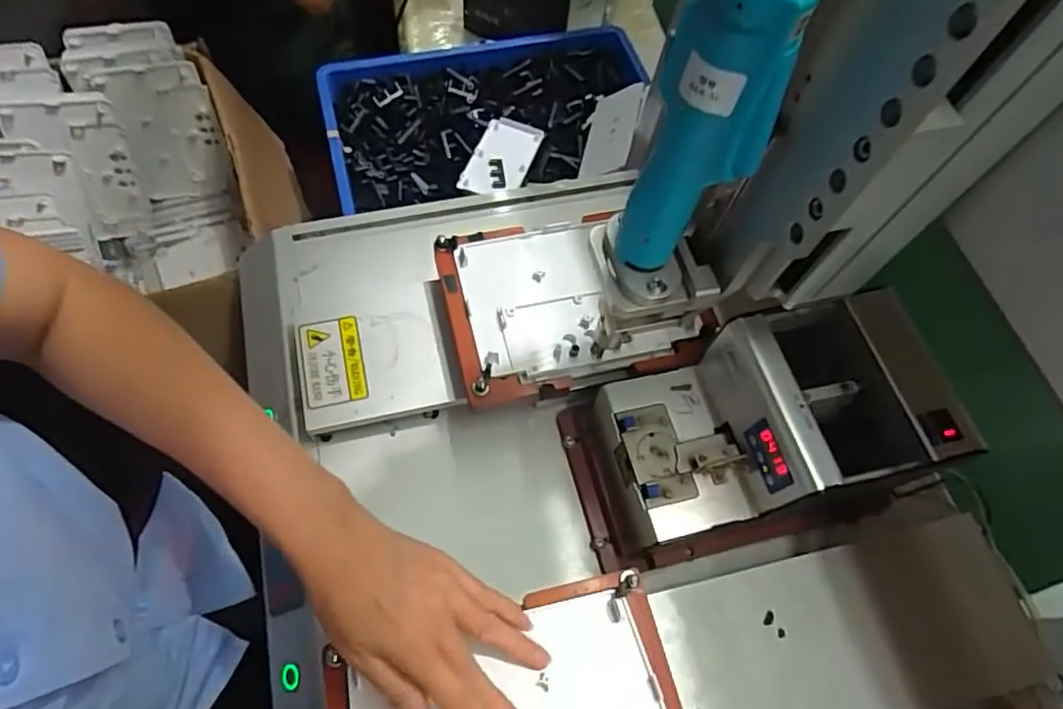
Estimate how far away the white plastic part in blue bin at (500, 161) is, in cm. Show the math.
Endpoints: (519, 122), (483, 195)
True size ≈ 10.8 cm
Apparent size = √((519 - 483)² + (195 - 122)²) = 81 px
Focal length ≈ 600 px
Depth = focal length · true size / apparent size = 600 · 10.8 / 81 = 80.0 cm
